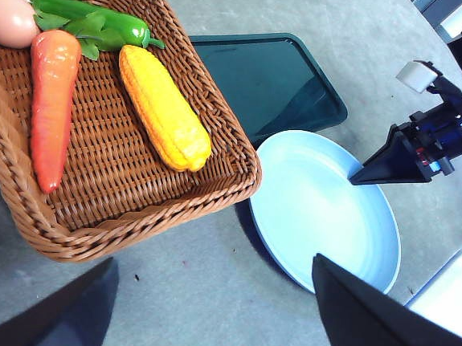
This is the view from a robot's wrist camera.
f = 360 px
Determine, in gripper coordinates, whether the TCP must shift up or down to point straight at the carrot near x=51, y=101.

up

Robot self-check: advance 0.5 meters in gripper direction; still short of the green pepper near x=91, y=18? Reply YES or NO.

NO

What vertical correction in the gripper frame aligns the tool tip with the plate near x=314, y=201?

down 0.103 meters

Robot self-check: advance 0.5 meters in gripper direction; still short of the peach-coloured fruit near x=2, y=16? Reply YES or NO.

NO

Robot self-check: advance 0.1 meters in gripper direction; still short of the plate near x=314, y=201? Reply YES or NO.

YES

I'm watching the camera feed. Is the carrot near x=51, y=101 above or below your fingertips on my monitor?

above

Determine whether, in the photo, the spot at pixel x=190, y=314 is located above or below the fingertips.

below

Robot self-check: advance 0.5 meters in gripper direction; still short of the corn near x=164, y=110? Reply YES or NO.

NO

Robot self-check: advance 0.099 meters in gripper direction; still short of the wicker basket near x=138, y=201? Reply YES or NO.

YES

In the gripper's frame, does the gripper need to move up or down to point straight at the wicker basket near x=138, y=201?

down

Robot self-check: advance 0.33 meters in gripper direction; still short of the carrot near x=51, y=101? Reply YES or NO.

NO

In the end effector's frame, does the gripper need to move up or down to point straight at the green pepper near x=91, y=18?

up

